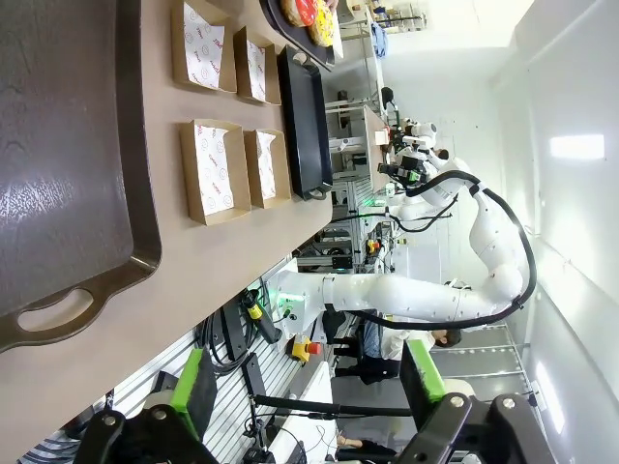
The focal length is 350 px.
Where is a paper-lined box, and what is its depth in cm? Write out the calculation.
Position in the image: (261, 159)
Edge pixels: (263, 130), (272, 205)
Size in pixels = √((272 - 263)² + (205 - 130)²) = 76 px
Actual size ≈ 15.3 cm
Depth = focal length × actual size / size in pixels = 350 × 15.3 / 76 = 70.5 cm
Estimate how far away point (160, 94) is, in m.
0.396
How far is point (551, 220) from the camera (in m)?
3.049
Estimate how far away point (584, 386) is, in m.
2.140
